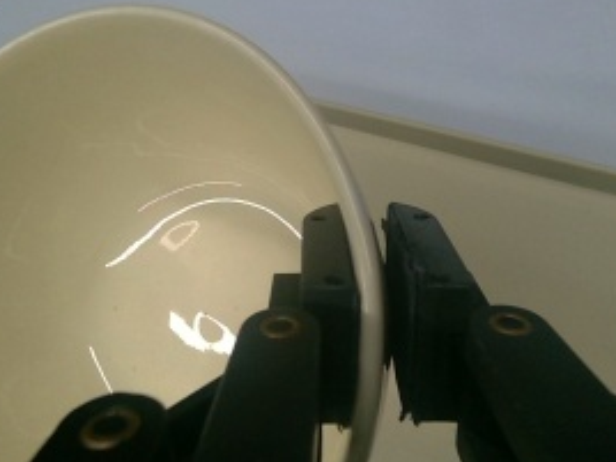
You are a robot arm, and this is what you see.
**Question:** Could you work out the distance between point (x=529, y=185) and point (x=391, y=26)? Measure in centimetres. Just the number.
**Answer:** 12.3

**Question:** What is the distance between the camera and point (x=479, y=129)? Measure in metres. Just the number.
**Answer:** 0.251

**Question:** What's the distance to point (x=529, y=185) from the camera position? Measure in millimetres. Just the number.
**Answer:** 234

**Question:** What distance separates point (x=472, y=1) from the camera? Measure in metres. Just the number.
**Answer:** 0.268

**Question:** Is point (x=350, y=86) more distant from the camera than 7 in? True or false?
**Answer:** True

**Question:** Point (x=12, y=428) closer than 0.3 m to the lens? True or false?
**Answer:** True

